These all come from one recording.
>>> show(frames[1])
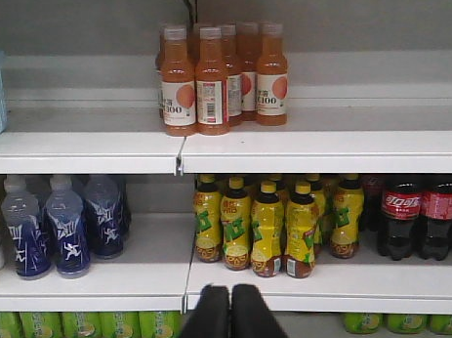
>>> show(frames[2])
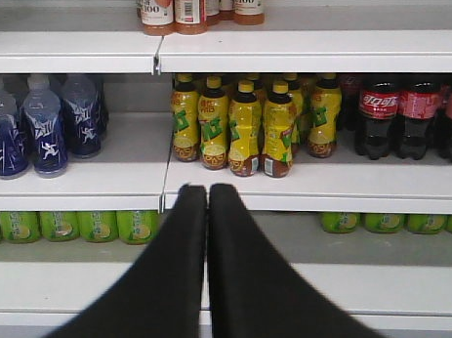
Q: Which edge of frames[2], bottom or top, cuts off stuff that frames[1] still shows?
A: top
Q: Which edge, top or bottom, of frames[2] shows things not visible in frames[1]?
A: bottom
